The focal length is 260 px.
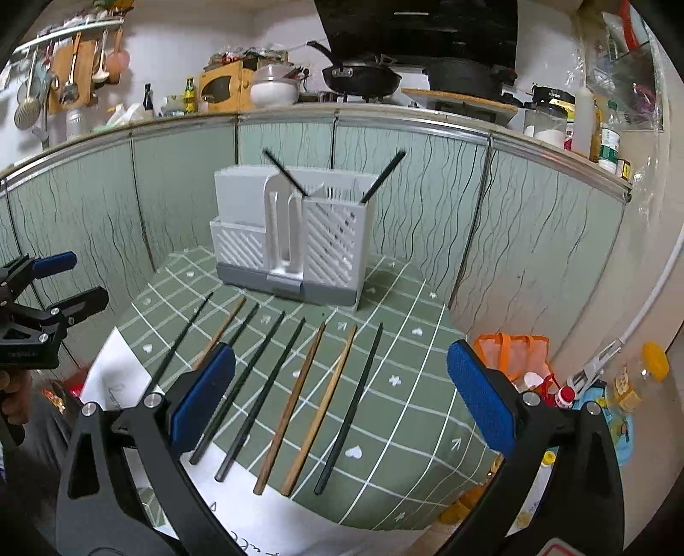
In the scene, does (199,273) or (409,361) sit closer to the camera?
(409,361)

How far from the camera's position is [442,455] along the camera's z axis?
0.665ft

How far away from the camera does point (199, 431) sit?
68 mm

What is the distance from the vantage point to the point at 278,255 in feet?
1.223

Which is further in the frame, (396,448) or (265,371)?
(265,371)

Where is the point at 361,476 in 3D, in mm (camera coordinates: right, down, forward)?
(20, 183, 185)

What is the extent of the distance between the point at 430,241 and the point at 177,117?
0.916 meters

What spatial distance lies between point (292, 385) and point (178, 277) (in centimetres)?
30.8

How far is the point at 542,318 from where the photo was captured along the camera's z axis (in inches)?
24.01

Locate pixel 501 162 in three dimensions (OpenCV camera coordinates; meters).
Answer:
(0.399, -0.273, 0.515)

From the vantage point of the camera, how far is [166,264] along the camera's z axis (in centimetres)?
45.2

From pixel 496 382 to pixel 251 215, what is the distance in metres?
0.365

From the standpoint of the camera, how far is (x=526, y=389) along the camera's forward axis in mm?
491

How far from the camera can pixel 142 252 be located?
710 millimetres

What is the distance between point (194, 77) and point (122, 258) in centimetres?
111.9

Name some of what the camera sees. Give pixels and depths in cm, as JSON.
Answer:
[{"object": "white slotted utensil holder", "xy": [295, 239], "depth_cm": 35.1}, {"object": "green checked cloth", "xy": [411, 385], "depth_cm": 27.6}, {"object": "orange bag", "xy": [513, 356], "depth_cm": 56.2}]

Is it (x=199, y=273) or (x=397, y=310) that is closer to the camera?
(x=397, y=310)

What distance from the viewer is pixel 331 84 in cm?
85.5
